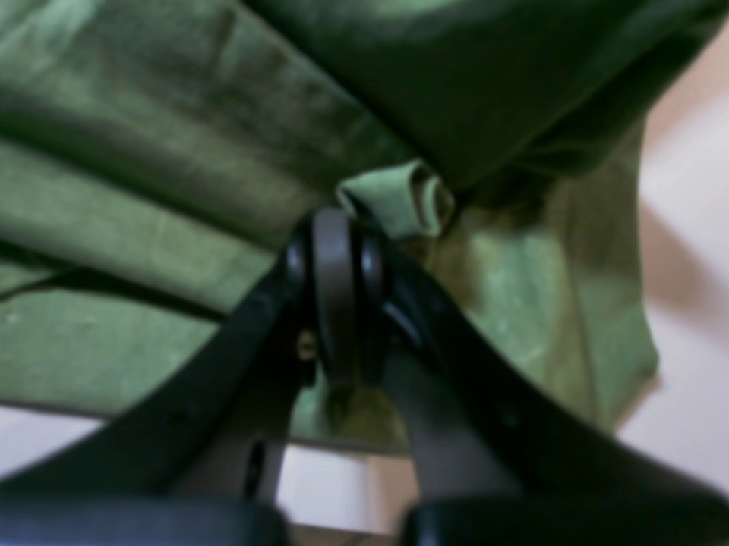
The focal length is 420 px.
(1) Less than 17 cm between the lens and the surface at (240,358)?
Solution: yes
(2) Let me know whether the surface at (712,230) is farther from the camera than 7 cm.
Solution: yes
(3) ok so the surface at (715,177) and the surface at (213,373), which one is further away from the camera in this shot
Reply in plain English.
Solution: Between the surface at (715,177) and the surface at (213,373), the more distant from the lens is the surface at (715,177).
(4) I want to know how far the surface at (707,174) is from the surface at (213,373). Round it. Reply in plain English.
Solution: The straight-line distance between the surface at (707,174) and the surface at (213,373) is 19 cm.
